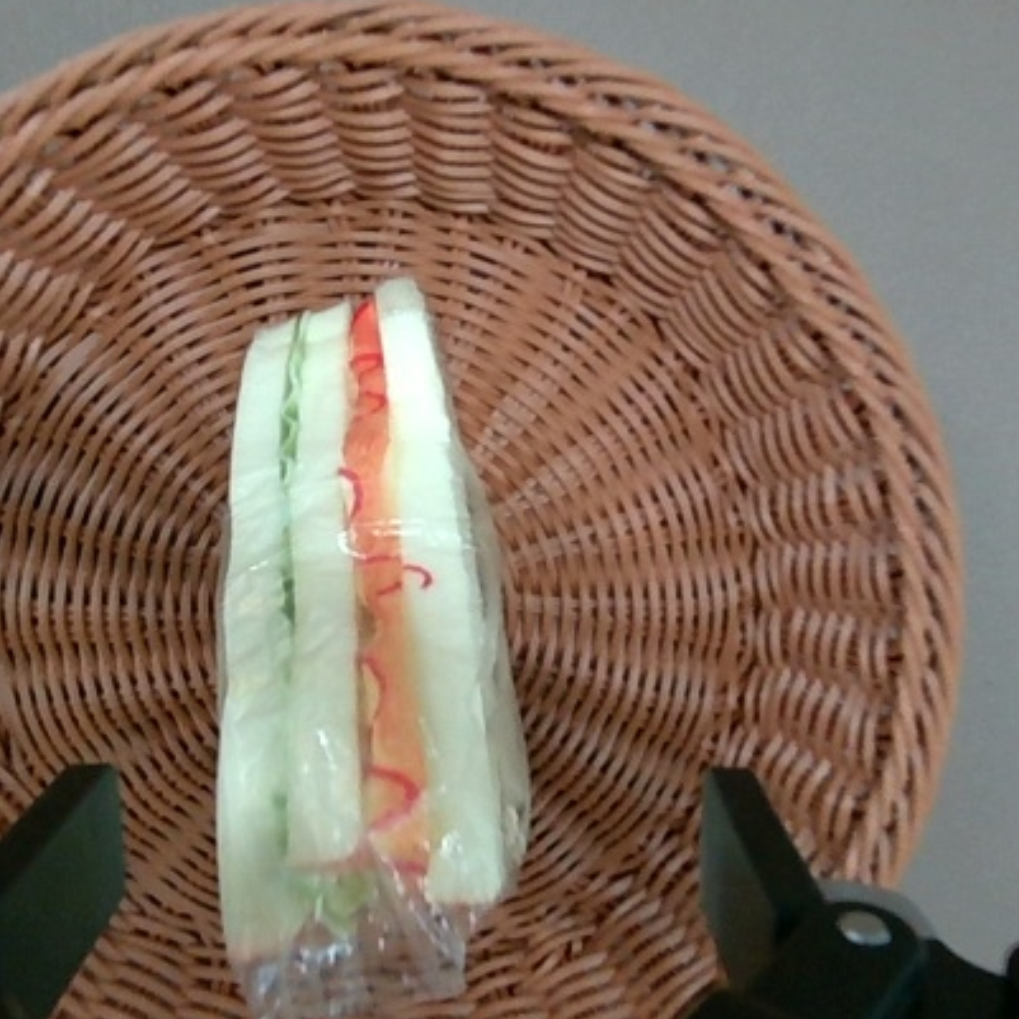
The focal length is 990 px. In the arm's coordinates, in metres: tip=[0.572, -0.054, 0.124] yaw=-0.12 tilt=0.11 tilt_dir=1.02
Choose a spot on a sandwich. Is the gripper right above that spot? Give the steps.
Sandwich: pixel (364, 659)
Spot straight below the gripper: (419, 769)
Offset right in the image ≈ -0.011 m
Offset up in the image ≈ 0.017 m
Image right, in the arm's axes = (cos(yaw), sin(yaw)) = (cos(-0.12), sin(-0.12)) = (0.993, -0.120)
Image up, in the arm's axes = (-sin(yaw), cos(yaw)) = (0.120, 0.993)
Move = offset right × image right + offset up × image up = -0.011 × (0.993, -0.120) + 0.017 × (0.120, 0.993) = (-0.009, 0.018) m
Goal = tip + move = (0.572, -0.054) + (-0.009, 0.018) = (0.563, -0.036) m
Distance to move = √((-0.009)² + 0.018²) = 0.02012 m
Lined up (within 0.02 m)? 0.02012 ≥ 0.02, so no
